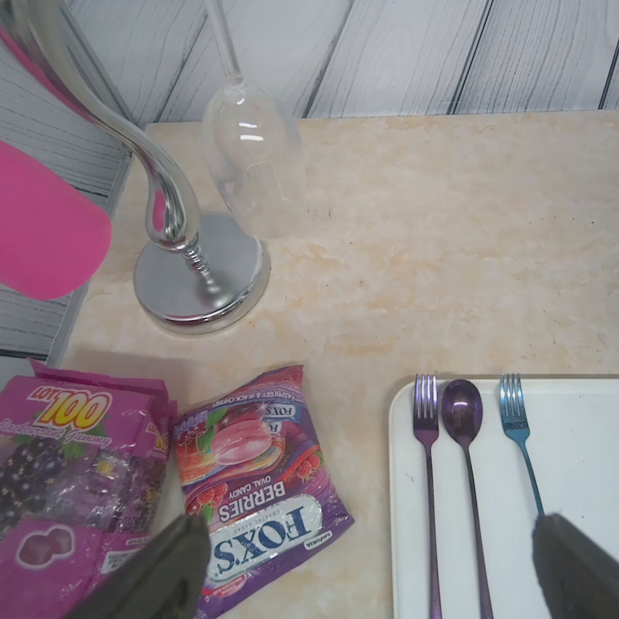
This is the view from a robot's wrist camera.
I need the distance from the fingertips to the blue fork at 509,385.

about 27.6 cm

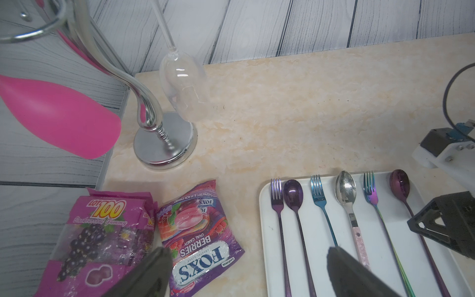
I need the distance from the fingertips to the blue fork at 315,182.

about 27.6 cm

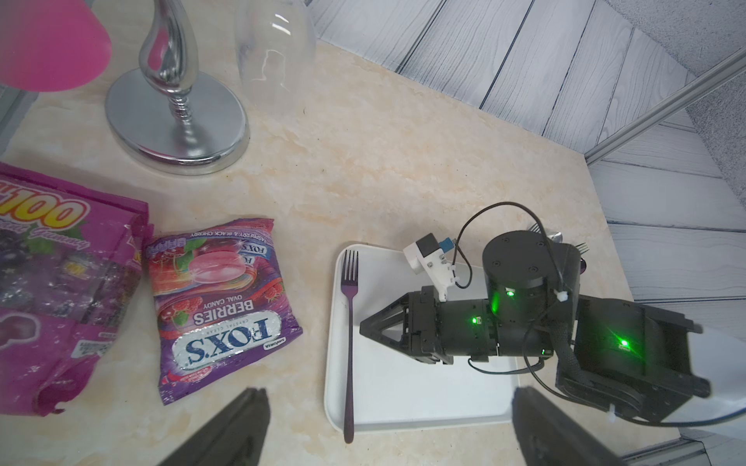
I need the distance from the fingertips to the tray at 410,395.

about 27.9 cm

